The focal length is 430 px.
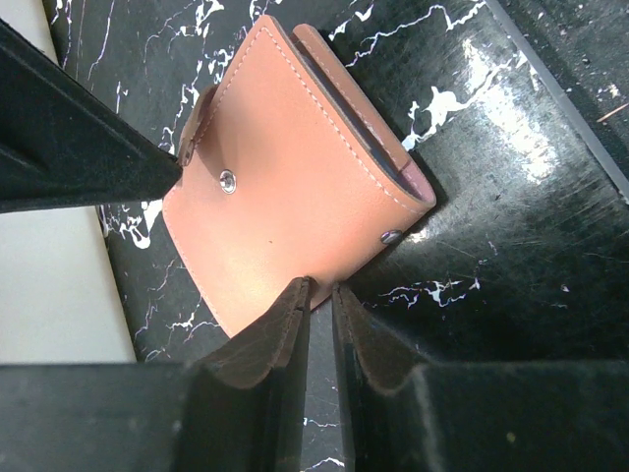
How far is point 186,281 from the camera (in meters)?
0.224

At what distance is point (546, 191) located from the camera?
103mm

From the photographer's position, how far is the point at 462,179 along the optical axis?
0.116 metres

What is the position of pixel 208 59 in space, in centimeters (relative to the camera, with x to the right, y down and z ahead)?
(-4.4, -7.3, 17.7)

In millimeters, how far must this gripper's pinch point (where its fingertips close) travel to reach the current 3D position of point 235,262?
36

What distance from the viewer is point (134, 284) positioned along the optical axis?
265 millimetres

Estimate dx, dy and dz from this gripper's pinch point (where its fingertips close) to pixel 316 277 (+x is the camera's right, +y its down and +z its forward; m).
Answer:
(-0.001, -0.005, -0.010)

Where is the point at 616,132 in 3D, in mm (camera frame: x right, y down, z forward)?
(75, -26, 102)

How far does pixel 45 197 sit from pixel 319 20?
98 millimetres

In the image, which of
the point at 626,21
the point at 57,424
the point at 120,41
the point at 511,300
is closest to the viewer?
the point at 57,424

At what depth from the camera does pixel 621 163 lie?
10.3cm

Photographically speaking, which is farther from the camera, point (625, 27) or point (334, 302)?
point (334, 302)

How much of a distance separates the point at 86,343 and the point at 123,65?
161 millimetres

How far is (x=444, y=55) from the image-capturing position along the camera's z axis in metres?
0.113

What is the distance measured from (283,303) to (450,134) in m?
0.065

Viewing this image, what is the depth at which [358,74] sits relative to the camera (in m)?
0.132

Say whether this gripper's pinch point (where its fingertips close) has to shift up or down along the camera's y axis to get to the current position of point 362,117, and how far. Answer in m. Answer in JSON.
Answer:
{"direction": "up", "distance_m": 0.054}

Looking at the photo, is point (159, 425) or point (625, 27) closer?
point (159, 425)

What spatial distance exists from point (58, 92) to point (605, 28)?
0.135m

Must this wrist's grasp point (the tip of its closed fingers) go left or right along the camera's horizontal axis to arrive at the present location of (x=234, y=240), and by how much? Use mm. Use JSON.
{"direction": "left", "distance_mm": 32}

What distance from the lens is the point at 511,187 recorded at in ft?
0.354

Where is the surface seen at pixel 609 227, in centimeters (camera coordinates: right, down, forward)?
(6.8, -0.2, 9.5)

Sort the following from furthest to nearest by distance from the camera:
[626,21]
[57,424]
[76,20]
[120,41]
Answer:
[76,20]
[120,41]
[626,21]
[57,424]

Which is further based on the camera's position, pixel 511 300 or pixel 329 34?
pixel 329 34

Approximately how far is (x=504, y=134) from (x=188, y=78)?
0.140m

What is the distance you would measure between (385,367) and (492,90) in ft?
0.248

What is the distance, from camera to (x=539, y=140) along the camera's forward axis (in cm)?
10.2
